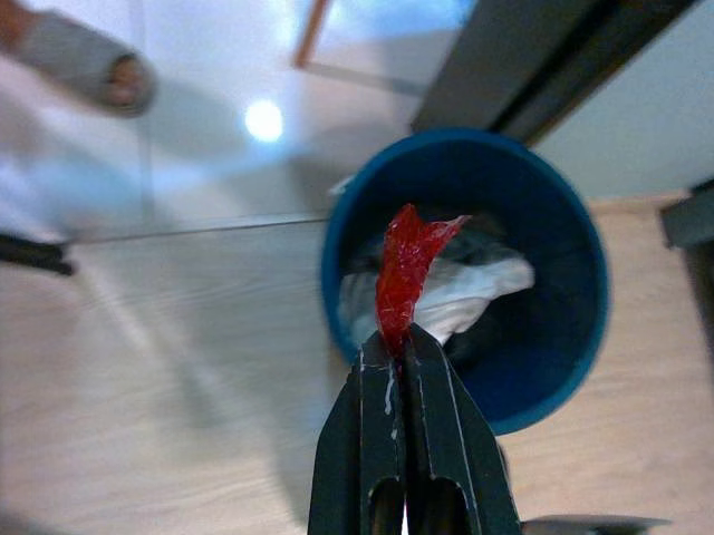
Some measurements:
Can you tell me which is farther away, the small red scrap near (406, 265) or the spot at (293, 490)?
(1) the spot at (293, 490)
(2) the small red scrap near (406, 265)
(1)
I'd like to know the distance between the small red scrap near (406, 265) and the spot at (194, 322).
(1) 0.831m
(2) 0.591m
(2)
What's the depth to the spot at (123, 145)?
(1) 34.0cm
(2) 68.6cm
(2)
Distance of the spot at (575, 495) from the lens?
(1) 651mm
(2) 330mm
(1)
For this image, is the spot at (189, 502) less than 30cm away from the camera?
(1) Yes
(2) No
(2)
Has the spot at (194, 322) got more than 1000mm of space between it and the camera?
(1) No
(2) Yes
(1)
